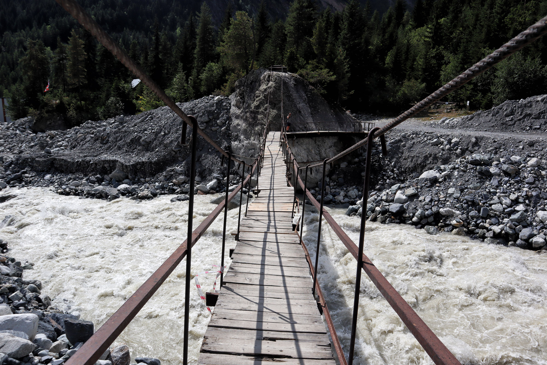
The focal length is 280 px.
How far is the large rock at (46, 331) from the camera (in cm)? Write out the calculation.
Endpoints: (37, 326), (57, 337)
True span ≈ 31.4 cm
Span in pixels = √((57 - 37)² + (337 - 326)²) = 23 px
Distance = focal length × true span / span in pixels = 280 × 31.4 / 23 = 382.3 cm
